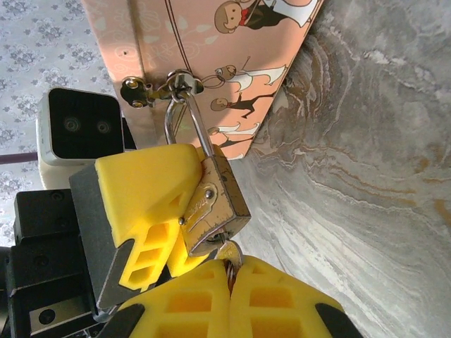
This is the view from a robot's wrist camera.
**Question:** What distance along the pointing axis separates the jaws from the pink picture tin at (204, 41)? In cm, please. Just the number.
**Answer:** 4.6

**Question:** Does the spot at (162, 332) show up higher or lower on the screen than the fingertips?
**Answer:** Lower.

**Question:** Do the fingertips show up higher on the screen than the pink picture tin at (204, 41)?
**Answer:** Nope.

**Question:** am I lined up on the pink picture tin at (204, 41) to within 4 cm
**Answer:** Nope.

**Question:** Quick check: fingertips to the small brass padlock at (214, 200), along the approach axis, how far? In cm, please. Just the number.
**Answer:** 0.9

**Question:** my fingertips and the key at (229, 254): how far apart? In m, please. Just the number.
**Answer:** 0.010

